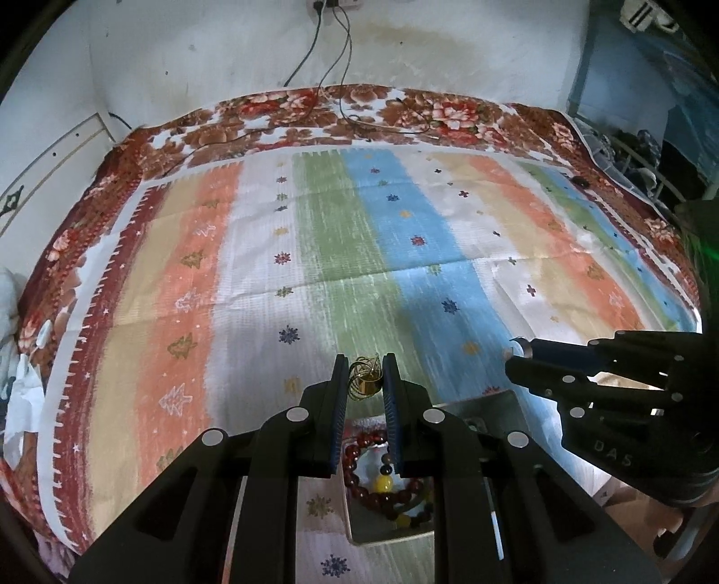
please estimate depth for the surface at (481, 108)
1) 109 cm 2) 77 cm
2
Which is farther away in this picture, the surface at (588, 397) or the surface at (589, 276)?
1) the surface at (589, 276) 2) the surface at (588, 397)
1
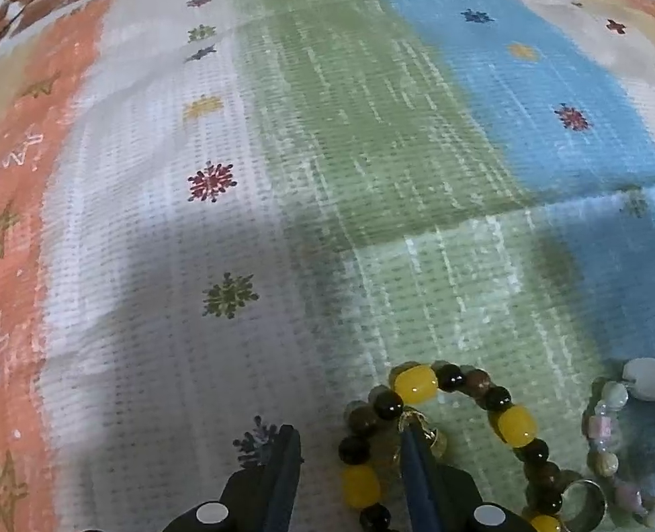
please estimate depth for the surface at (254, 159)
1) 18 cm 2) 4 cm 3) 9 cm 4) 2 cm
1
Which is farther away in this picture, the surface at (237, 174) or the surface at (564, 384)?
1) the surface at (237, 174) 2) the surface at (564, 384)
1
